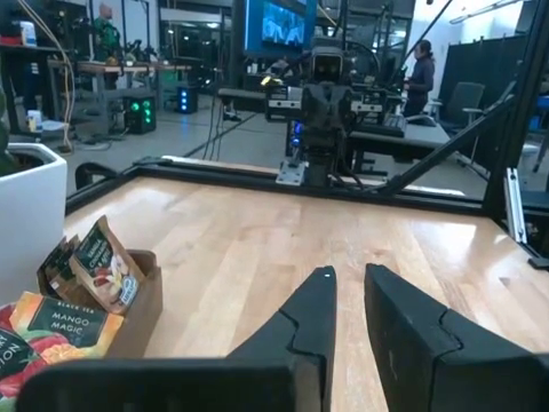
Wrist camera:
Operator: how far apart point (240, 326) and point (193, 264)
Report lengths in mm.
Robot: 133mm.
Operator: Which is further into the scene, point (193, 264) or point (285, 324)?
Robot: Point (193, 264).
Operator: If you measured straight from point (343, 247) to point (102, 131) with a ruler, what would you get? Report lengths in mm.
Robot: 3494mm.
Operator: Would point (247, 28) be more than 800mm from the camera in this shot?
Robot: Yes.
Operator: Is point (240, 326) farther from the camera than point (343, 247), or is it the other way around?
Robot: Point (343, 247).
